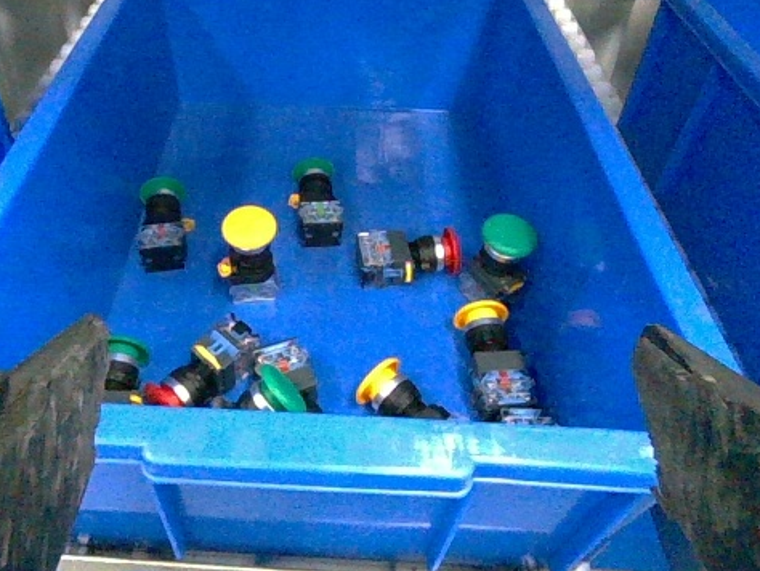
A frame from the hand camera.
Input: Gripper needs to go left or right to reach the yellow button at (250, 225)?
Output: left
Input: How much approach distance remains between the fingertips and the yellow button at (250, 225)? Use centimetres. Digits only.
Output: 33.2
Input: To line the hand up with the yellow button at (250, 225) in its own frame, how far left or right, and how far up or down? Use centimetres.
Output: left: 4.9, then down: 19.0
